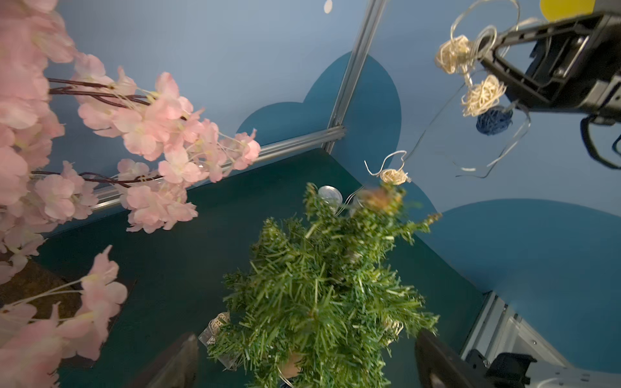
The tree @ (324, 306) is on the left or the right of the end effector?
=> Right
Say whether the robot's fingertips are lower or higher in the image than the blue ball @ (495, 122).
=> Lower
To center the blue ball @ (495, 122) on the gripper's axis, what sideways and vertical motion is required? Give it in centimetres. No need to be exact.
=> Right 19 centimetres / up 6 centimetres
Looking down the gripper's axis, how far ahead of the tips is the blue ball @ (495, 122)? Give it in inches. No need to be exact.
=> Approx. 7 inches
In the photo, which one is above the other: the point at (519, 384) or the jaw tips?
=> The jaw tips
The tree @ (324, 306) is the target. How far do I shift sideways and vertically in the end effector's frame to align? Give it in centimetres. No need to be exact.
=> Right 1 centimetre / down 6 centimetres
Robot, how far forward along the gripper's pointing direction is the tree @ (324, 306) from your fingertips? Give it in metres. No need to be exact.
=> Approx. 0.06 metres
